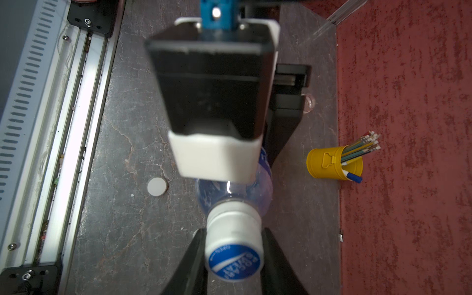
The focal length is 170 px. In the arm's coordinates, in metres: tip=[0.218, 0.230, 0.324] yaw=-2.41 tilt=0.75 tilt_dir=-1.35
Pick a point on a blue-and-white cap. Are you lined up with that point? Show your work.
Blue-and-white cap: at (234, 260)
Where the gripper would land if it went straight down: (234, 238)
Error right in the image: about -0.009 m
Error up in the image: about -0.001 m
Image right, in the arm's axes = (cos(yaw), sin(yaw)) = (cos(-2.41), sin(-2.41)) = (-0.744, -0.668)
Image up, in the arm's axes = (-sin(yaw), cos(yaw)) = (0.668, -0.744)
Move = error right * image right + error up * image up = -0.009 * (-0.744, -0.668) + (-0.001) * (0.668, -0.744) = (0.006, 0.007) m
New position = tip + move = (0.218, 0.230) + (0.006, 0.007) = (0.224, 0.237) m
Length of the move = sqrt(0.006^2 + 0.007^2) = 0.009 m
Lined up (within 0.02 m)? 0.009 < 0.02, so yes
